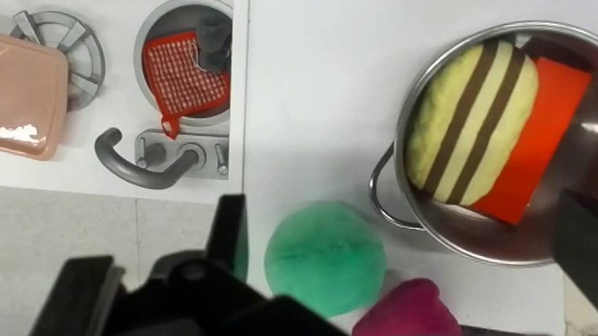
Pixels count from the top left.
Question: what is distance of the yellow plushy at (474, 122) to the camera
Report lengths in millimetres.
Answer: 282

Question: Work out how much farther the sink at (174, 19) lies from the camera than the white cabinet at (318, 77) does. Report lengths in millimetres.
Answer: 395

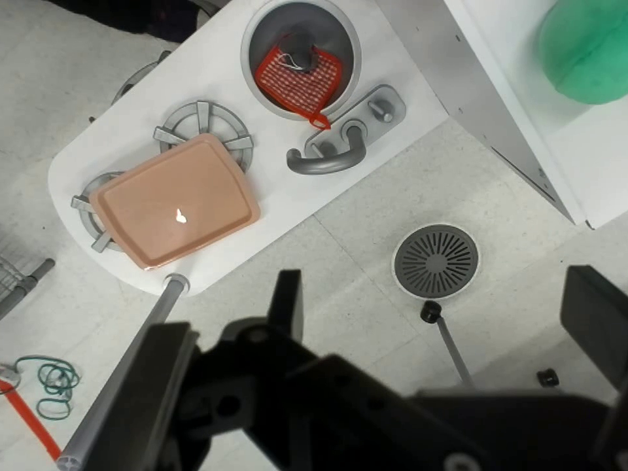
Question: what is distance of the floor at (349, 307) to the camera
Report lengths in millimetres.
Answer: 1364

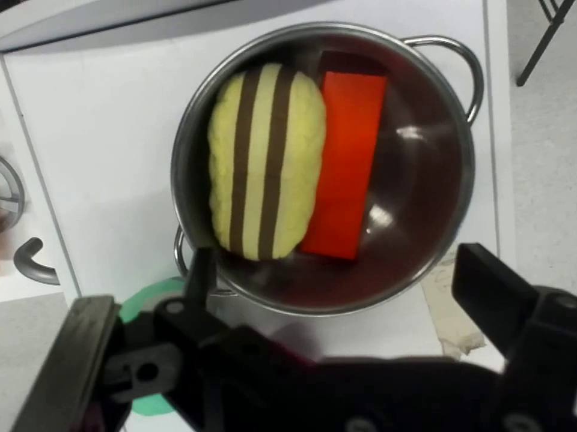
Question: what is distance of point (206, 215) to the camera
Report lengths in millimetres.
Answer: 209

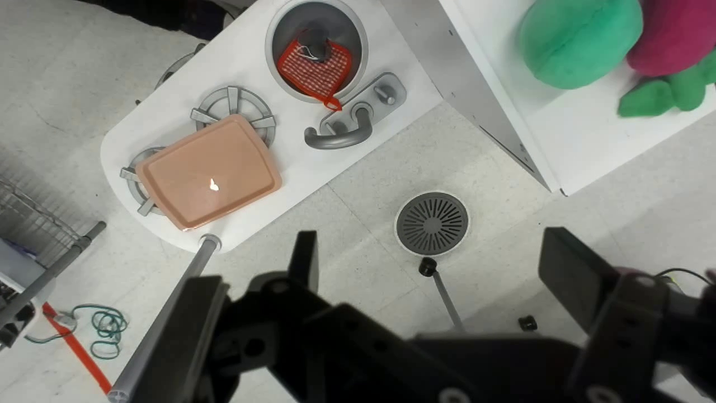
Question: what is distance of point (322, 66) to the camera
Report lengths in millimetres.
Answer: 684

